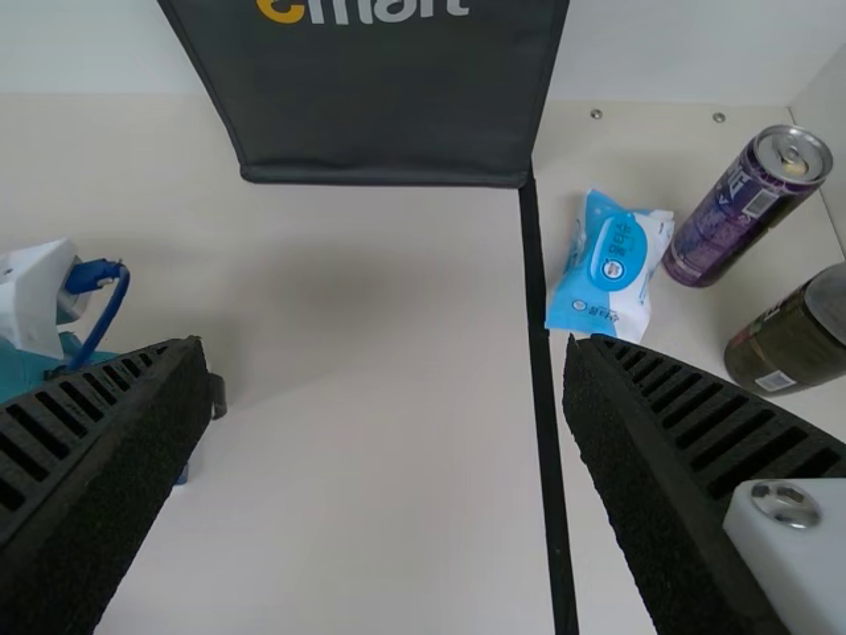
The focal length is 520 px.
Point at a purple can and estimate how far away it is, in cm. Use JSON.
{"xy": [783, 166], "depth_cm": 37.4}
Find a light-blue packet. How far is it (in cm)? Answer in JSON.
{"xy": [621, 244], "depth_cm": 44.9}
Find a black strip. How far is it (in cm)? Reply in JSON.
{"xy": [559, 561], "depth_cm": 39.7}
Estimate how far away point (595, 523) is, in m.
0.408
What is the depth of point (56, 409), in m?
0.085
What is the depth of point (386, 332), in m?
0.476
